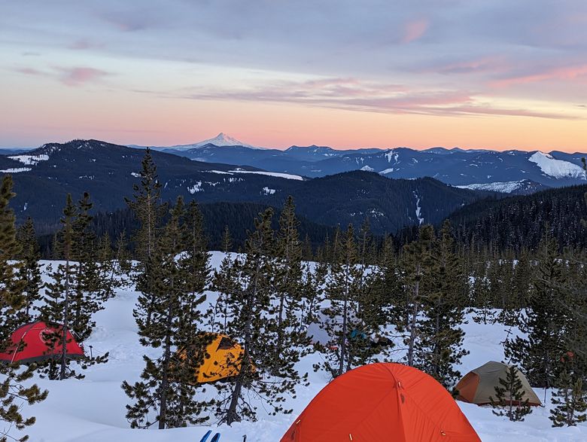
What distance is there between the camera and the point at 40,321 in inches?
1070

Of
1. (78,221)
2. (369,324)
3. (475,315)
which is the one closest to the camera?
(78,221)

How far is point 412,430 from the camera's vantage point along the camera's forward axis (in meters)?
10.1

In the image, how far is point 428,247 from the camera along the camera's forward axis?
2094cm

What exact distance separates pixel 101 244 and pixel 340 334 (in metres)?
58.4

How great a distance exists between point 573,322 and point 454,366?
45.0 ft

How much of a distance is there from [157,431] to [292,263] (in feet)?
61.9

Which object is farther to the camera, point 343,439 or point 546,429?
point 546,429

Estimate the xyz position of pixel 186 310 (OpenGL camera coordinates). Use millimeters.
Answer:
(-4358, -3639, -17391)

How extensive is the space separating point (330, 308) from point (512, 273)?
54.3 metres

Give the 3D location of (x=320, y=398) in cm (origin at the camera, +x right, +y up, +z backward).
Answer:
(71, -472, -1137)

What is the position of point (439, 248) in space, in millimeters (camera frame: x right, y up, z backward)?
(9990, -1910, -29359)

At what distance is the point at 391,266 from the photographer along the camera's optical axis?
53.5m

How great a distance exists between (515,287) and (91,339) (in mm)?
60253

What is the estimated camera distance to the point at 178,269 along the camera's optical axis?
17.2 m

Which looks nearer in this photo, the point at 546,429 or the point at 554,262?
the point at 546,429

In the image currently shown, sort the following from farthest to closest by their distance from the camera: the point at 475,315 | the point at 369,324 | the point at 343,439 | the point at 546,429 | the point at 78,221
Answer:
the point at 475,315 → the point at 369,324 → the point at 78,221 → the point at 546,429 → the point at 343,439

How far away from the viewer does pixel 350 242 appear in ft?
95.8

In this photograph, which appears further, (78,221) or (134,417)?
(78,221)

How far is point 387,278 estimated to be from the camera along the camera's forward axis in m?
52.4

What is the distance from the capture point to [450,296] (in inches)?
1122

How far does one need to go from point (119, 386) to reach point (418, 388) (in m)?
17.8

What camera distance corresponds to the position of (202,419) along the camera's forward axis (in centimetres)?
1834
